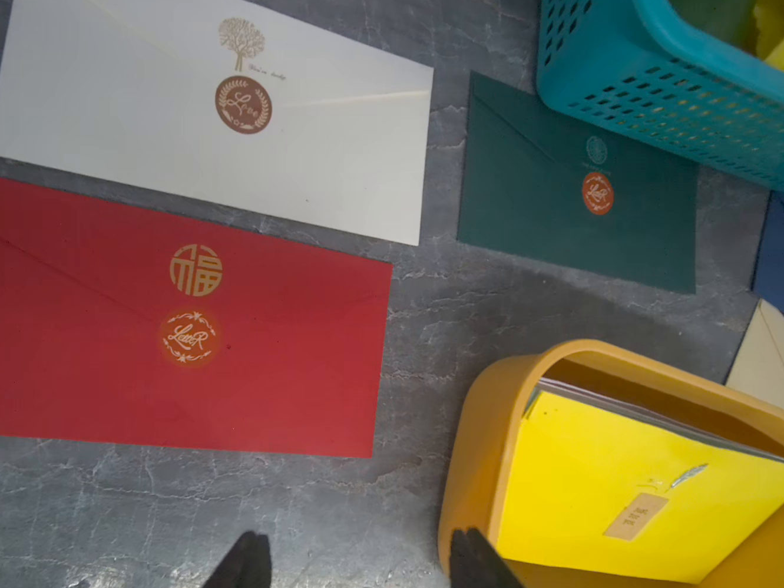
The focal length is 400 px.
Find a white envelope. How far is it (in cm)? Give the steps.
Position in the image: (117, 59)
Opposite edges: (199, 198), (241, 0)
Span in the image = √((241 − 199)² + (198 − 0)²) = 202 px
Real span ≈ 10.8 cm
Depth = focal length × real span / span in the image = 400 × 10.8 / 202 = 21.4 cm
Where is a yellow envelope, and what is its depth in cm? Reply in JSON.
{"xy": [781, 373], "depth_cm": 35.2}
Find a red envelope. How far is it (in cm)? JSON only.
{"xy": [101, 322], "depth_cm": 19.3}
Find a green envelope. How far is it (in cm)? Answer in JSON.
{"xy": [572, 197], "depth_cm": 28.3}
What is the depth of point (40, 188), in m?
0.187
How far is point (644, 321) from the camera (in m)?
0.303
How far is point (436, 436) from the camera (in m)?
0.247
